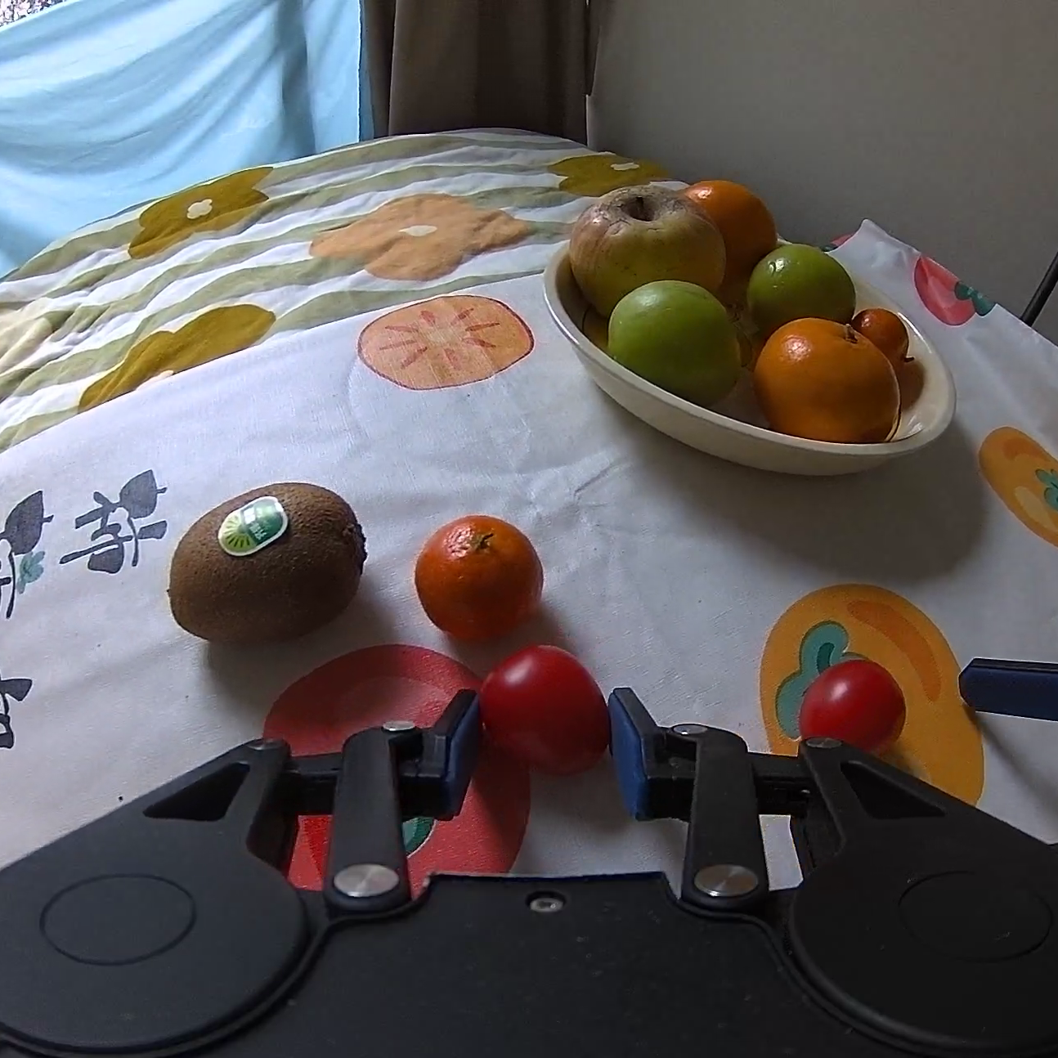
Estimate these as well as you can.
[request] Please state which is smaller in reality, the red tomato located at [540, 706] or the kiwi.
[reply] red tomato
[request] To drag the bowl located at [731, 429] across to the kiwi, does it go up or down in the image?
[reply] down
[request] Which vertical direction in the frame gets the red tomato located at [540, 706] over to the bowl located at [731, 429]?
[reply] up
